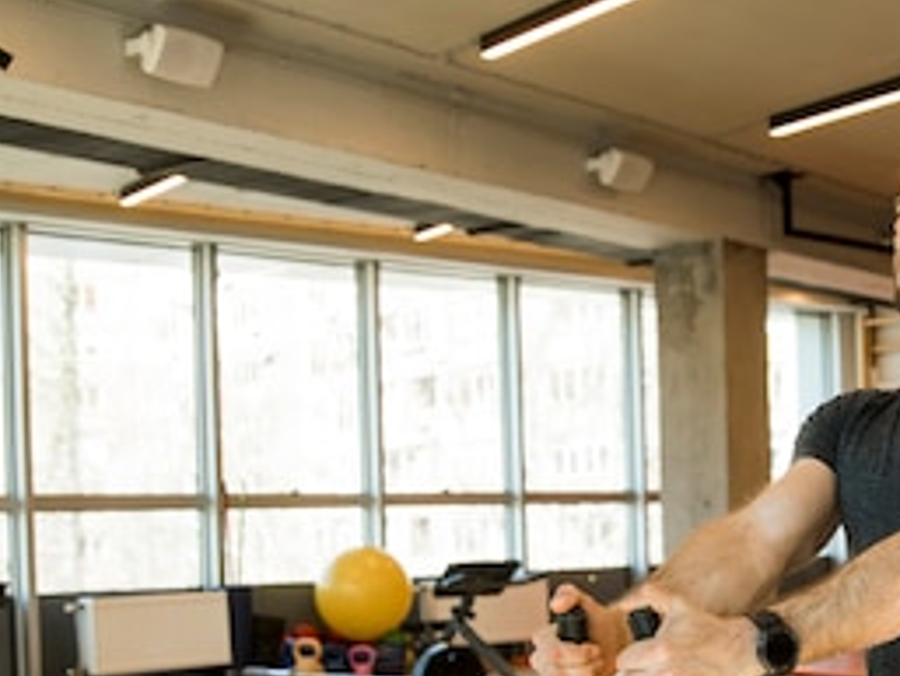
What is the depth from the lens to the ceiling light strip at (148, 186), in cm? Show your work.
Edges: (116, 201), (188, 176)
True size across the view: about 38.9 cm
Size in the image = sqrt((188 - 116)^2 + (201 - 176)^2) = 76 px
Focal length: about 1560 px
Distance from the camera = focal length * true size / size in the image = 1560 * 38.9 / 76 = 798.5 cm
